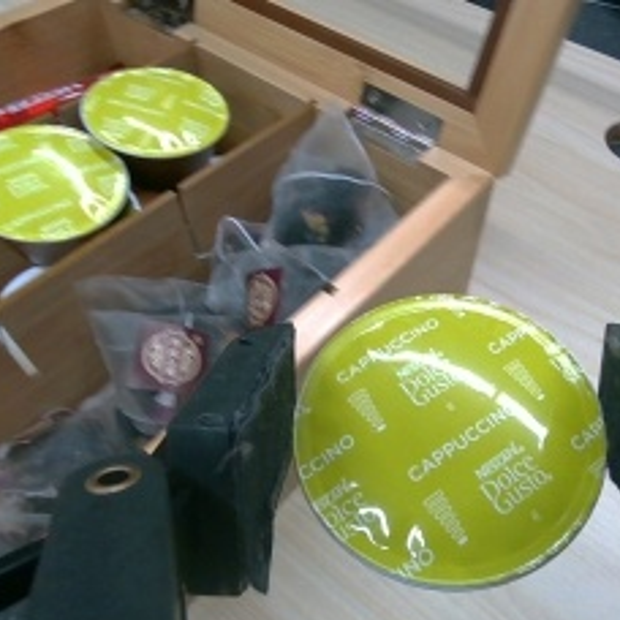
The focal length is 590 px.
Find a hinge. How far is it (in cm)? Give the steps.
Position in the image: (395, 123)
Edge pixels: (382, 146), (405, 100)
Size in pixels = √((405 − 382)² + (146 − 100)²) = 51 px
True size ≈ 2.1 cm
Depth = focal length × true size ÷ size in pixels = 590 × 2.1 ÷ 51 = 24.3 cm
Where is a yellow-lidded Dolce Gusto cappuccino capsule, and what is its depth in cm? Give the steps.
Position in the image: (450, 428)
Edge pixels: (297, 441), (605, 441)
Size in pixels = 605 − 297 = 308 px
True size ≈ 4.7 cm
Depth = focal length × true size ÷ size in pixels = 590 × 4.7 ÷ 308 = 9.0 cm
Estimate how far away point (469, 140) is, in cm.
22.0
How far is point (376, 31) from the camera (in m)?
0.421
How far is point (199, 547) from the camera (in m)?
0.071
